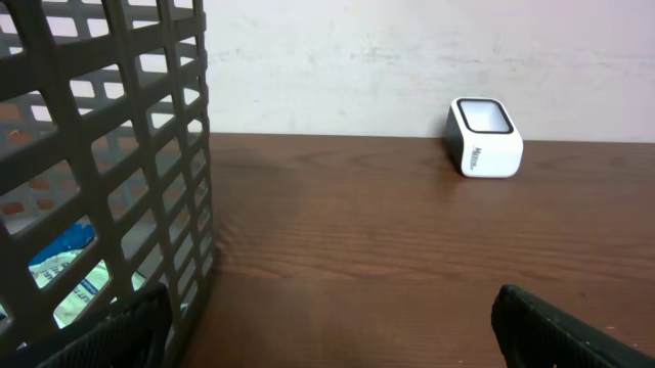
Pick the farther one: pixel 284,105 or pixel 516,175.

Pixel 284,105.

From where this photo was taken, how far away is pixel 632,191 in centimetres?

47.9 cm.

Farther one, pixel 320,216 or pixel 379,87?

Pixel 379,87.

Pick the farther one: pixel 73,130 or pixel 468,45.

Pixel 468,45.

